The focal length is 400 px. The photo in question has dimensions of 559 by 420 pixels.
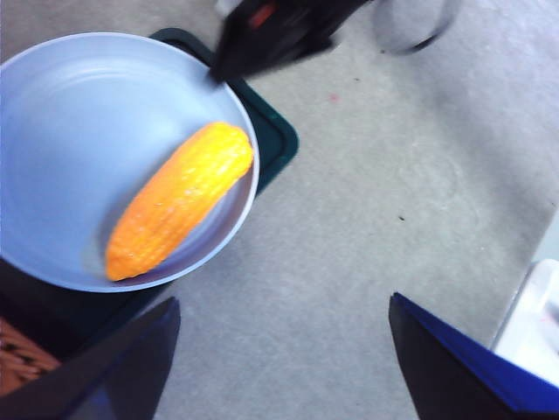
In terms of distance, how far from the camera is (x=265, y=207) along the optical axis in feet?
1.100

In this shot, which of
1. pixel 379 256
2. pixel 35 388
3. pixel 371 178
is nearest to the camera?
pixel 35 388

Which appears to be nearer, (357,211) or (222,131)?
(222,131)

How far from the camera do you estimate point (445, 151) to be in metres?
0.410

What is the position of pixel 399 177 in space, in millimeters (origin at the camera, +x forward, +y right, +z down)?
(384, 110, -32)

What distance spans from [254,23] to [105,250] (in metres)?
0.185

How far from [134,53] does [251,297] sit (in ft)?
0.736

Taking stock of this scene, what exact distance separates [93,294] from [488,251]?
13.58 inches

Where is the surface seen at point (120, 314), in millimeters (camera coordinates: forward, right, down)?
(275, -114, 72)

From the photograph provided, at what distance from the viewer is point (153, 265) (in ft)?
0.876

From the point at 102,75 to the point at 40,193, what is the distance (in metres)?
0.112

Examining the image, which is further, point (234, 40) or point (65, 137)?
point (65, 137)

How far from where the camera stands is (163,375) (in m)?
0.110

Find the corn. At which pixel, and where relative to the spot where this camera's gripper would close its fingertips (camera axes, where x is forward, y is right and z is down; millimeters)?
(179, 211), offset (144, -73, -29)

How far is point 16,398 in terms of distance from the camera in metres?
0.071

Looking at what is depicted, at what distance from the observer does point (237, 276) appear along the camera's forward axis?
1.011 feet

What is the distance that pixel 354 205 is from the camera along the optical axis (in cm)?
36.0

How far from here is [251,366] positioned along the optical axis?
29.1 centimetres
